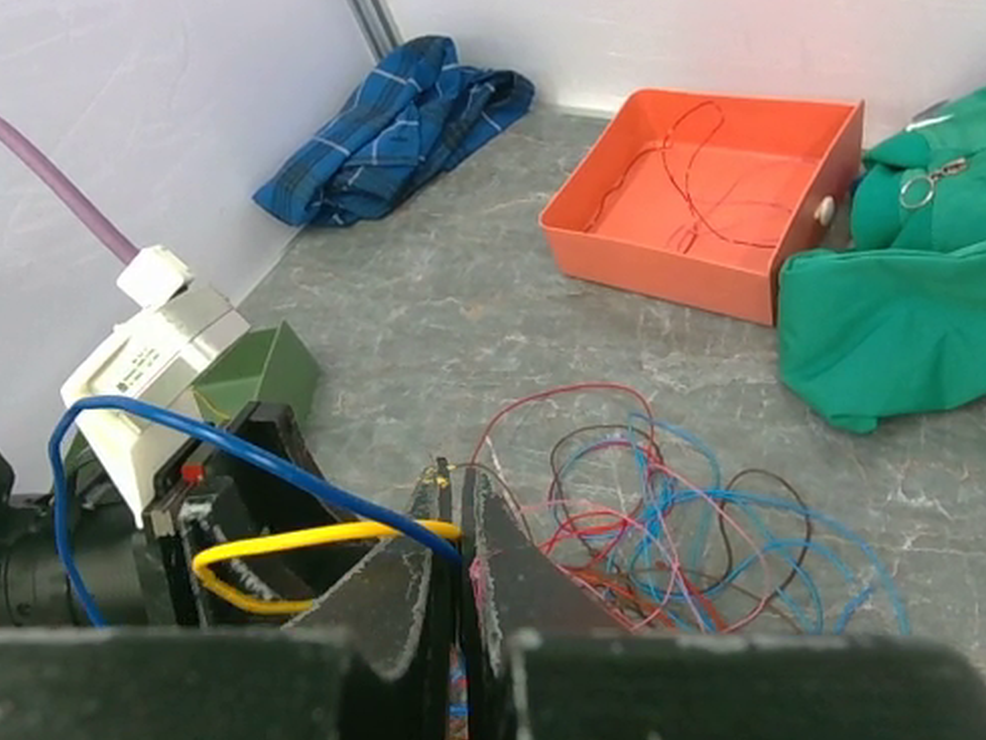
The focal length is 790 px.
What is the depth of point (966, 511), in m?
0.46
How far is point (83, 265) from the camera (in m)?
0.76
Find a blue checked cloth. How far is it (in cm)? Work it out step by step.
Position in the image: (422, 113)
Endpoints: (278, 218), (476, 69)
Size in the image = sqrt((476 - 278)^2 + (218 - 69)^2) = 248 px
True size ≈ 26.2 cm
Distance from the camera = focal length * true size / size in the image = 790 * 26.2 / 248 = 83.5 cm
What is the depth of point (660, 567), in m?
0.49
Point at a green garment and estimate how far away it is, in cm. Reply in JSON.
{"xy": [978, 281], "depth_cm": 44.2}
